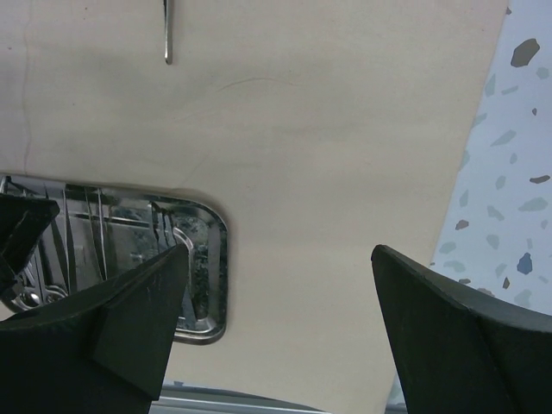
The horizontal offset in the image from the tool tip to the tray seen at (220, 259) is six centimetres to the left.
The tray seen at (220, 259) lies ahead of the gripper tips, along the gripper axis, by eight centimetres.
